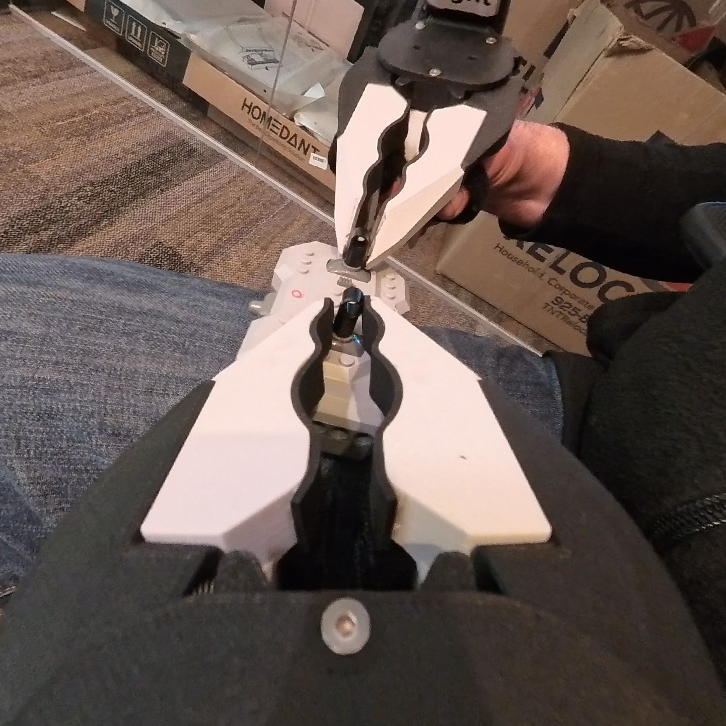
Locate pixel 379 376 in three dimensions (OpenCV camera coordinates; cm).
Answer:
(0.4, 0.3, 10.4)

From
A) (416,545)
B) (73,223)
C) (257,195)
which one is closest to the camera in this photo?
(416,545)

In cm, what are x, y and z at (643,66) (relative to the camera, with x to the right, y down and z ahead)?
(60.9, -64.5, 87.6)

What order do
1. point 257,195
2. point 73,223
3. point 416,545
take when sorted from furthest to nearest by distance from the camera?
point 257,195, point 73,223, point 416,545

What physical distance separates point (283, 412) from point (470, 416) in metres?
0.039

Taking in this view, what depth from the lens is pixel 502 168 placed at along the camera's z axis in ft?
0.812

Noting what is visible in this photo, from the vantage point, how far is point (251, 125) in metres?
1.250

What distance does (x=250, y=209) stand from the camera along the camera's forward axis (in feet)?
4.002

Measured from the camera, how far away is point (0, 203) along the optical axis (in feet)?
2.901

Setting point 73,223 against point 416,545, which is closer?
point 416,545

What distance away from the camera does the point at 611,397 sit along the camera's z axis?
0.170m

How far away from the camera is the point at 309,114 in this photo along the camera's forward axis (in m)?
1.233

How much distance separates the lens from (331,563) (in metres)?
0.132

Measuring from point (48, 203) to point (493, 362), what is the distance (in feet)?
3.814

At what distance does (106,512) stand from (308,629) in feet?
0.129

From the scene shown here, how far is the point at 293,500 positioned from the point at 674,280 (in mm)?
370

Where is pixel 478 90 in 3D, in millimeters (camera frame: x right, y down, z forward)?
(58, -138, 201)

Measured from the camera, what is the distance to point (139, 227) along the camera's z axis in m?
1.011

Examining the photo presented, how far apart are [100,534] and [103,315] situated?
128 millimetres

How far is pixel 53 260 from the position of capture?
0.176m

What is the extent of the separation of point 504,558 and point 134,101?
5.465ft
